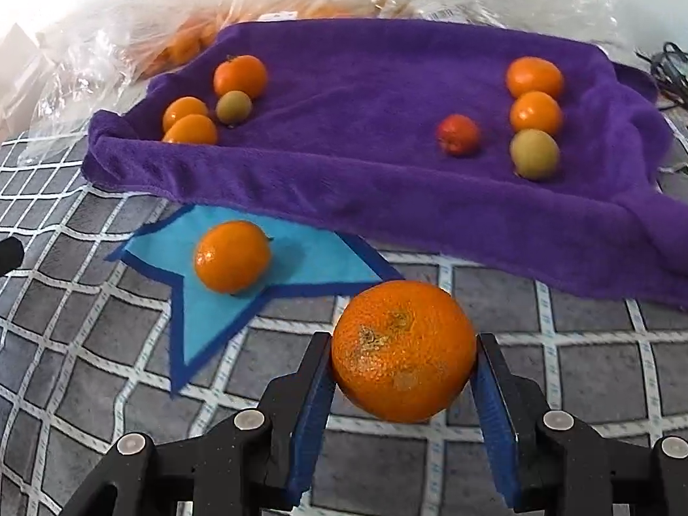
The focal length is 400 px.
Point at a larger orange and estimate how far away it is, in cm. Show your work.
Pixel: (404, 340)
Edges: (340, 316), (465, 382)
Apparent span = sqrt((465 - 340)^2 + (382 - 316)^2) = 141 px
True span ≈ 3.9 cm
Distance from the camera = focal length * true span / apparent span = 400 * 3.9 / 141 = 11.1 cm
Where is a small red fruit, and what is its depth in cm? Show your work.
Pixel: (459, 137)
Edges: (436, 135), (481, 135)
Apparent span = 481 - 436 = 45 px
True span ≈ 2.5 cm
Distance from the camera = focal length * true span / apparent span = 400 * 2.5 / 45 = 22.2 cm
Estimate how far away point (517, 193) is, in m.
0.156
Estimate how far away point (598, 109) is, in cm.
22.9
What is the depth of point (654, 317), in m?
0.151
